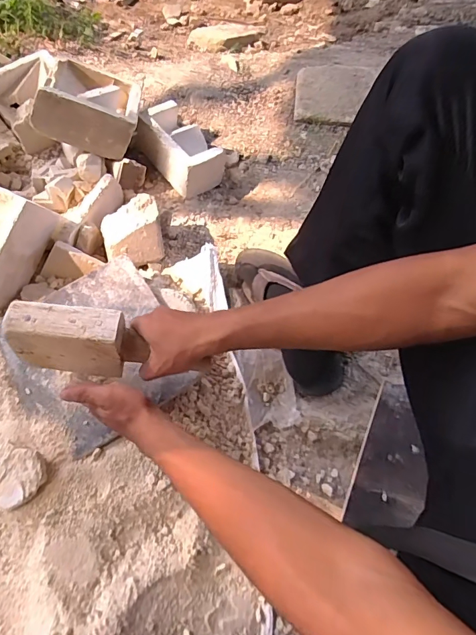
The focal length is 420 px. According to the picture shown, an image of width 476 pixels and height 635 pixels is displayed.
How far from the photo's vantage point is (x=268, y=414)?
693mm

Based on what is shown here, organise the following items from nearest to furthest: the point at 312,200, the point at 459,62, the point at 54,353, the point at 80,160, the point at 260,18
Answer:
the point at 459,62
the point at 54,353
the point at 80,160
the point at 312,200
the point at 260,18

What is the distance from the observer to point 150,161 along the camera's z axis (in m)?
0.884

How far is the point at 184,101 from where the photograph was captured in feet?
3.139

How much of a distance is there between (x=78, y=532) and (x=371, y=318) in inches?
16.84

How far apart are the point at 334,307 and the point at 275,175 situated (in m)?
0.564

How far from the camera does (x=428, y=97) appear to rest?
0.394 m

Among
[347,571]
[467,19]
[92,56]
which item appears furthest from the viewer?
[467,19]

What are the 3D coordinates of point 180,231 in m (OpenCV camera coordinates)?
(-0.120, -0.180, 0.822)

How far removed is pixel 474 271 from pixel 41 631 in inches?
22.29

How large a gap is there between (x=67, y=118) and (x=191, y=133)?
0.861ft

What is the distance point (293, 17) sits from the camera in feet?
5.208

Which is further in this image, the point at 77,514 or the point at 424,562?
the point at 77,514

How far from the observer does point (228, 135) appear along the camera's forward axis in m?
0.945

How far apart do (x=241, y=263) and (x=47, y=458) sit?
43.9cm

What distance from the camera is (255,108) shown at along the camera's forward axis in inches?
39.62

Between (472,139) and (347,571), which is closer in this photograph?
(347,571)

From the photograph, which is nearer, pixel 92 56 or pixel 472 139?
pixel 472 139

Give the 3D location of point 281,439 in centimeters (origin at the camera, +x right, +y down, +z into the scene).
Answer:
(5.6, 16.9, 69.3)

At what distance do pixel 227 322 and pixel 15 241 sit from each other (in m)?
0.412

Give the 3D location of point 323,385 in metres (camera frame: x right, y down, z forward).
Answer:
(0.126, 0.093, 0.724)

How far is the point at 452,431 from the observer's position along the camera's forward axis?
0.457 m

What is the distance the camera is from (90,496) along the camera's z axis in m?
0.561
